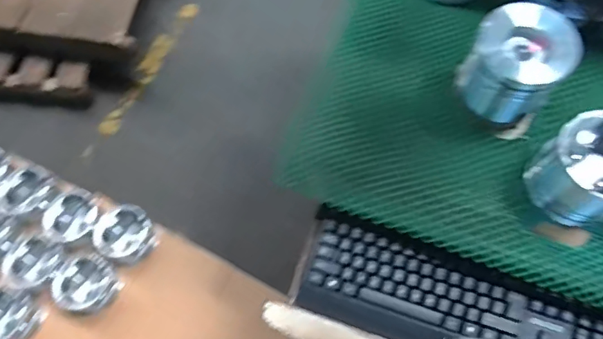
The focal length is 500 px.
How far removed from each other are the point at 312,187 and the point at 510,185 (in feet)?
0.847

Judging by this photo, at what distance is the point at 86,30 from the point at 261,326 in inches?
41.07

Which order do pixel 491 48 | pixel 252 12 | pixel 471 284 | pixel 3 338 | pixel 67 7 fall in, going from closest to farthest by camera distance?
pixel 491 48 < pixel 471 284 < pixel 3 338 < pixel 67 7 < pixel 252 12

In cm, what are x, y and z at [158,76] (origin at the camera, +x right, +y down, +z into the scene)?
(-47.9, -31.2, 166.4)

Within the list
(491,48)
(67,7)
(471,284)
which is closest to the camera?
(491,48)

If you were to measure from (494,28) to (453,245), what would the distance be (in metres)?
0.265

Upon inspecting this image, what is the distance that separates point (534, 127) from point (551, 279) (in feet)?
0.660

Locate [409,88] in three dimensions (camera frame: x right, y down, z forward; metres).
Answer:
(0.153, -0.116, 0.707)

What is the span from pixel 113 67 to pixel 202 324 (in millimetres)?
894

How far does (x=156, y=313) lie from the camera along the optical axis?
112.9 cm

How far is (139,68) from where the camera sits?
166.4cm

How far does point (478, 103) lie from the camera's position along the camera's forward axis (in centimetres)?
66.6

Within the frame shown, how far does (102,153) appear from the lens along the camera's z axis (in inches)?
61.48

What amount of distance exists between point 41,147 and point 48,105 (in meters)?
0.144

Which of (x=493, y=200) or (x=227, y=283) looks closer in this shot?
(x=493, y=200)

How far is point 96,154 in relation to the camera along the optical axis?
1.561 metres

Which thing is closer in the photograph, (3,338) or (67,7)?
(3,338)

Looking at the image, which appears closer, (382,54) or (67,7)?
(382,54)

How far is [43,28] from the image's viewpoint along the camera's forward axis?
1.485 m

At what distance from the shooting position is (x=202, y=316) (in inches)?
44.01

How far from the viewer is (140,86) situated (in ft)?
5.407

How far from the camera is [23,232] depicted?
1.125 m

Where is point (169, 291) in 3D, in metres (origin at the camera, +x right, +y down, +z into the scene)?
(-0.306, 0.282, 1.147)
